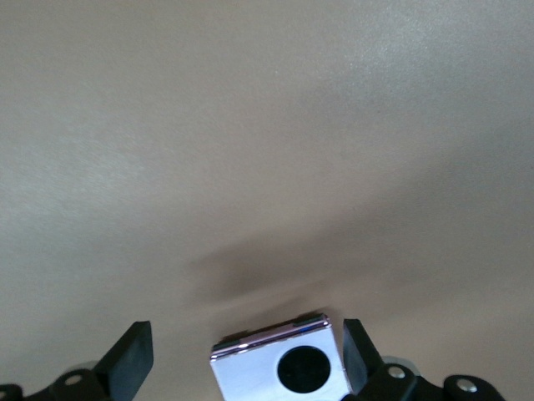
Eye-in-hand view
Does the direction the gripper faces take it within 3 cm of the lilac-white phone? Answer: No.
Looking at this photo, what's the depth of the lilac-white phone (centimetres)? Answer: 19.0 cm.
